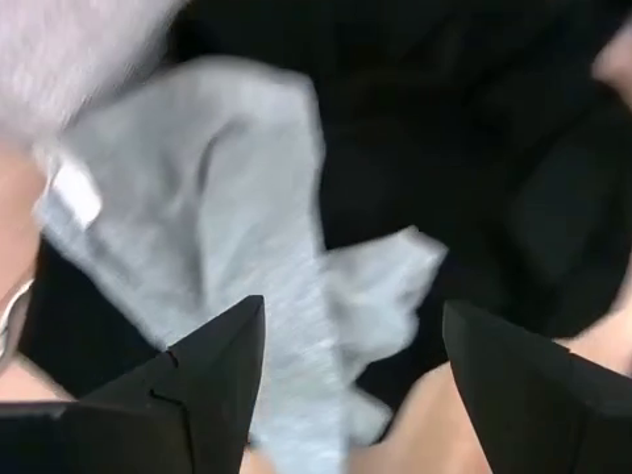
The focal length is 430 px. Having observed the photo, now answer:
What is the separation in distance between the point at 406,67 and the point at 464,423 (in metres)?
0.236

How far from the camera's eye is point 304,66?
20.0cm

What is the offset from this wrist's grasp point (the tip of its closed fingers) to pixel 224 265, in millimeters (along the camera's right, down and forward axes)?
(-50, -8, 76)

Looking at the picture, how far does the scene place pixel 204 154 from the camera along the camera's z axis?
18.2cm

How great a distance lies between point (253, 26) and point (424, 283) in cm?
15.7

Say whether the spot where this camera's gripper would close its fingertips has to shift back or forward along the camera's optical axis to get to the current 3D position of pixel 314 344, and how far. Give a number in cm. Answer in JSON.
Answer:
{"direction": "forward", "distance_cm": 8.1}

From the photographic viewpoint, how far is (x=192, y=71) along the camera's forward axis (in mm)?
179

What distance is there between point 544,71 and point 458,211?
9.1 cm

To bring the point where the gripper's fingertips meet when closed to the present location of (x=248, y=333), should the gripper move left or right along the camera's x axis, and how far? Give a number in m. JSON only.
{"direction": "left", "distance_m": 0.024}

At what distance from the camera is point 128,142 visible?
0.177 m

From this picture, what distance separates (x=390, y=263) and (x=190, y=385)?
168mm

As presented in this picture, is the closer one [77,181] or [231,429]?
[231,429]

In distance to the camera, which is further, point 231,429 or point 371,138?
point 371,138

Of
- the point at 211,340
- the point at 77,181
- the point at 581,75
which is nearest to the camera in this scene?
the point at 211,340

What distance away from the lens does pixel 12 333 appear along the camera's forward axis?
0.665ft

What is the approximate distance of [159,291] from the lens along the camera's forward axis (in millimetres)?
191

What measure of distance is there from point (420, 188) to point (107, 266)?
166mm

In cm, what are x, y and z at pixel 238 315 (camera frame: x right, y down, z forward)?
(-1.7, 1.7, 9.4)

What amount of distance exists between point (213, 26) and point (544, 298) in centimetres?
23.9

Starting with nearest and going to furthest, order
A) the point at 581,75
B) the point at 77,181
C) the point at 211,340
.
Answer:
the point at 211,340 → the point at 77,181 → the point at 581,75

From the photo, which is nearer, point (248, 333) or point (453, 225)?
point (248, 333)

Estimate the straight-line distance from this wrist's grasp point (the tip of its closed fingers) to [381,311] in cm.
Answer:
11.1

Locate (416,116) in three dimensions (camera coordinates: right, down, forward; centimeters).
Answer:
(5.3, -6.3, 22.4)

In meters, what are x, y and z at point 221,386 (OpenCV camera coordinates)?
(-0.016, 0.026, 0.073)

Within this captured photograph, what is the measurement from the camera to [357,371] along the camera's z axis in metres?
0.230

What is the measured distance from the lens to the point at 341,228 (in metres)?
0.224

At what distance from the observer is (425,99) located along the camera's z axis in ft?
0.731
